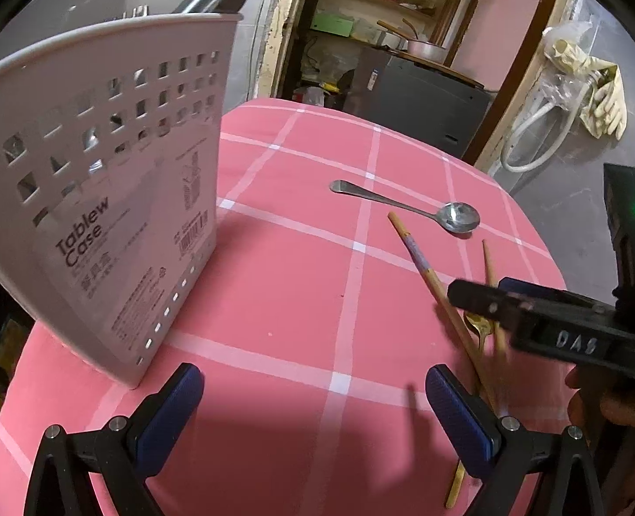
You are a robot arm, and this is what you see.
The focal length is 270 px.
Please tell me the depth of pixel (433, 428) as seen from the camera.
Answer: About 0.111 m from the camera.
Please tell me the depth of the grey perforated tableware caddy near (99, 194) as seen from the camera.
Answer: Around 0.052 m.
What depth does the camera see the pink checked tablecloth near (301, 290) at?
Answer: 0.156 m or so.
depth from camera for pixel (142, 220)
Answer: Approximately 0.077 m.
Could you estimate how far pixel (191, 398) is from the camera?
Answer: It's roughly 0.087 m from the lens.
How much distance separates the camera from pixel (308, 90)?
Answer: About 1.413 m from the camera.
